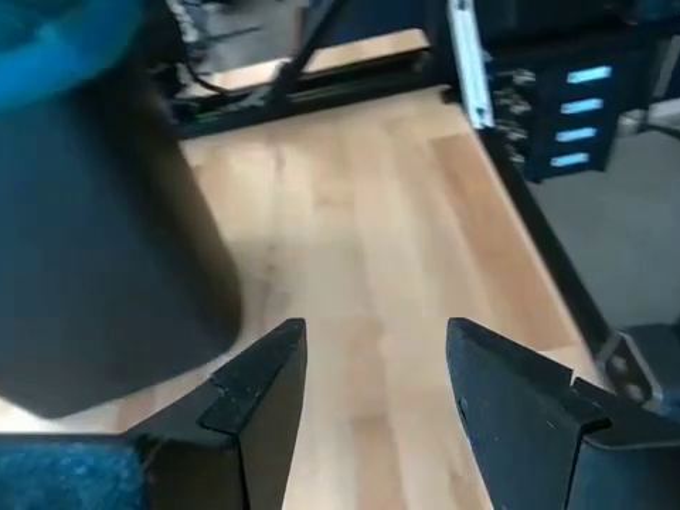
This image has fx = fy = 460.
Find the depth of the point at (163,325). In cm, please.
~31.2 cm.
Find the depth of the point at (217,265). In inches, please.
~13.4 in.
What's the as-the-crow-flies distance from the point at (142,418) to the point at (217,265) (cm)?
~12.9 cm.
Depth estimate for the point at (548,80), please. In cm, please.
~57.4 cm.
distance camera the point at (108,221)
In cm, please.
~24.1 cm.
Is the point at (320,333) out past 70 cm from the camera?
No.
